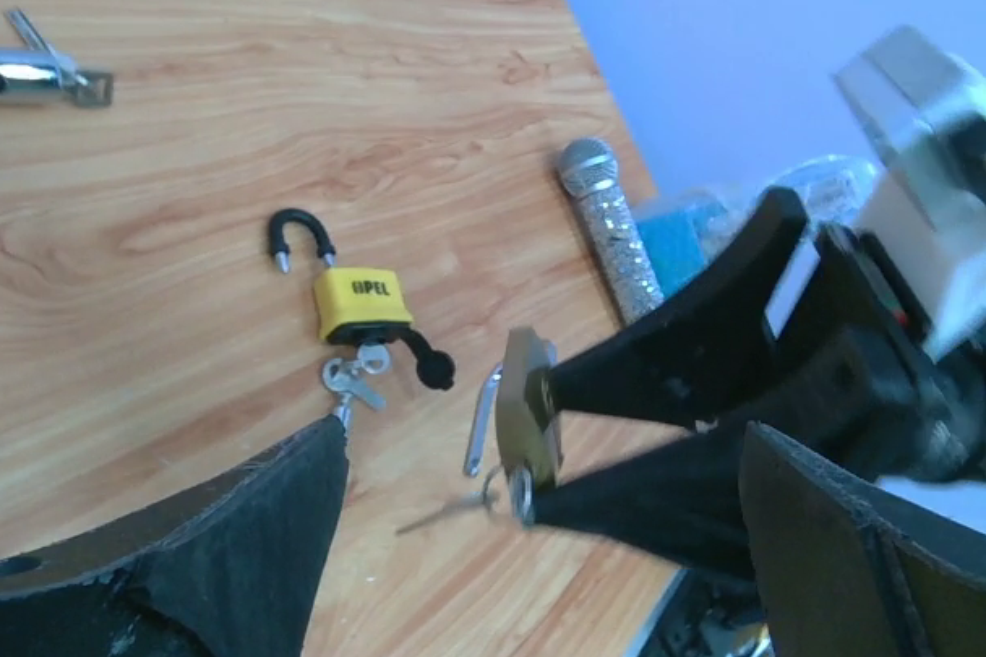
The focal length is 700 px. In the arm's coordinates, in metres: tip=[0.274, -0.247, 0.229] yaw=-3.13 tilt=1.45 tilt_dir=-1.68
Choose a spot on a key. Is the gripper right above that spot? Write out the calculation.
Key: at (480, 498)
Spot straight below the gripper: (154, 580)
Offset right in the picture ≈ 0.173 m
Offset up in the picture ≈ 0.077 m
Picture right, in the arm's axes = (cos(yaw), sin(yaw)) = (cos(-3.13), sin(-3.13)) = (-1.000, -0.012)
Picture up, in the arm's axes = (-sin(yaw), cos(yaw)) = (0.012, -1.000)
Move = offset right * picture right + offset up * picture up = 0.173 * (-1.000, -0.012) + 0.077 * (0.012, -1.000) = (-0.172, -0.079) m
Target = tip + move = (0.274, -0.247) + (-0.172, -0.079) = (0.102, -0.326) m
Distance to move = sqrt((-0.172)^2 + (-0.079)^2) = 0.189 m
Lined up (within 0.02 m)? 0.189 >= 0.02, so no
